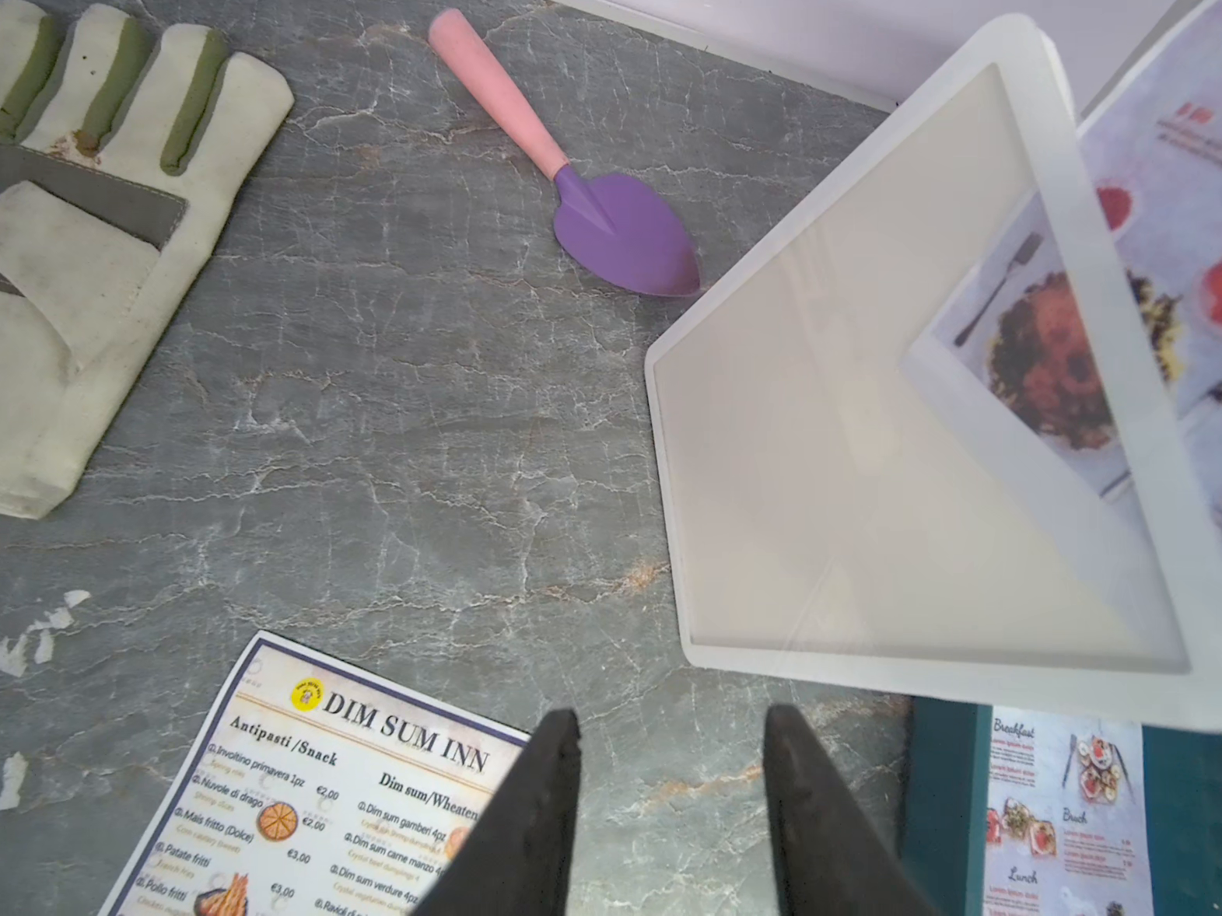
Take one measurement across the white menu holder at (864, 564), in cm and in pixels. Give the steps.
True span ≈ 16.3 cm
Edges: (750, 671), (1190, 467)
Span in pixels = √((1190 - 750)² + (671 - 467)²) = 485 px
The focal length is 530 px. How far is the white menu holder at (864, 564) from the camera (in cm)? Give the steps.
Distance from the camera = focal length · true span / span in pixels = 530 · 16.3 / 485 = 17.8 cm
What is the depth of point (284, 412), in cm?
27.1
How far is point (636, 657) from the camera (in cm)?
27.9
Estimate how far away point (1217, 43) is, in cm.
11.1
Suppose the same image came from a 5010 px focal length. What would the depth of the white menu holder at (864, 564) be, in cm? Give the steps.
Distance from the camera = focal length · true span / span in pixels = 5010 · 16.3 / 485 = 168.4 cm
